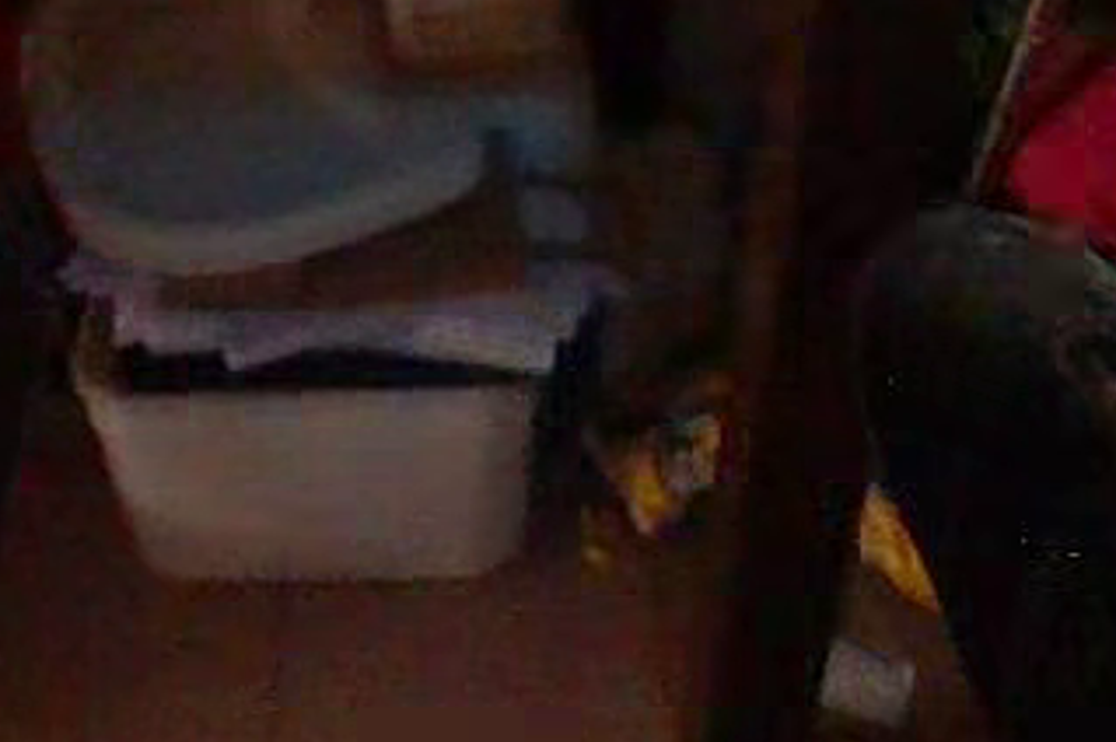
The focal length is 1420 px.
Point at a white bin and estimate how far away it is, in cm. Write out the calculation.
Position in the image: (253, 484)
Opposite edges: (104, 442), (526, 505)
Apparent size = √((526 − 104)² + (505 − 442)²) = 427 px
Real size ≈ 30.1 cm
Depth = focal length × real size ÷ apparent size = 1420 × 30.1 ÷ 427 = 100.1 cm
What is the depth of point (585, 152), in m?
1.00
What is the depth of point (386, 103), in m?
1.00
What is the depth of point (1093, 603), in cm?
7.1
